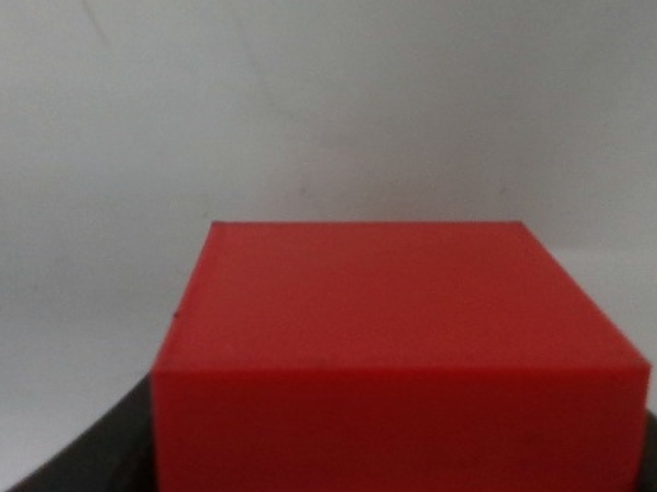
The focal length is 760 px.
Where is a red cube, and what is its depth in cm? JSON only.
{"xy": [402, 381], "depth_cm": 8.0}
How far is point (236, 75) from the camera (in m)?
0.15
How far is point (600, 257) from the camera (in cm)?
16.5
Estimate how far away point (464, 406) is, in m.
0.08
